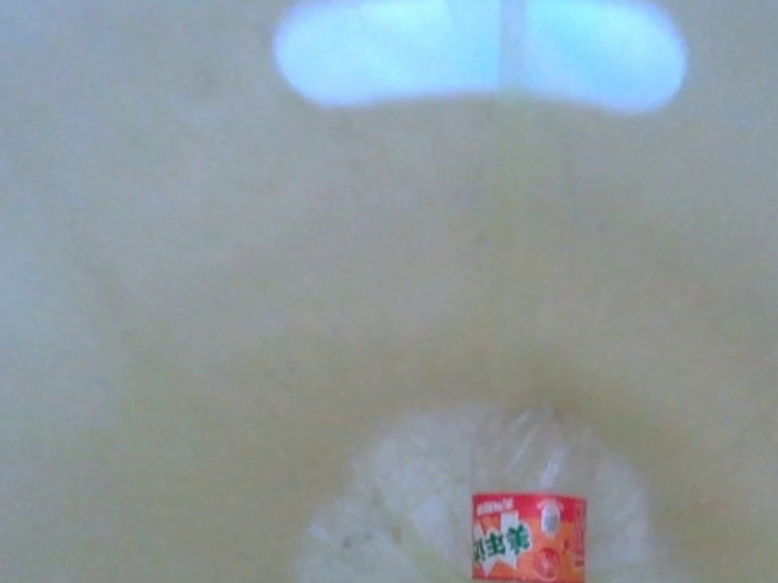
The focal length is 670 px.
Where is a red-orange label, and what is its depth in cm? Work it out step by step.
Pixel: (526, 565)
Endpoints: (473, 537), (586, 540)
Size in the image = √((586 - 473)² + (540 - 537)²) = 113 px
True size ≈ 5.5 cm
Depth = focal length × true size / size in the image = 670 × 5.5 / 113 = 32.6 cm
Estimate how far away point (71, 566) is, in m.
0.198
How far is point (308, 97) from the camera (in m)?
0.155
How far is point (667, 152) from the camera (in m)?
0.153
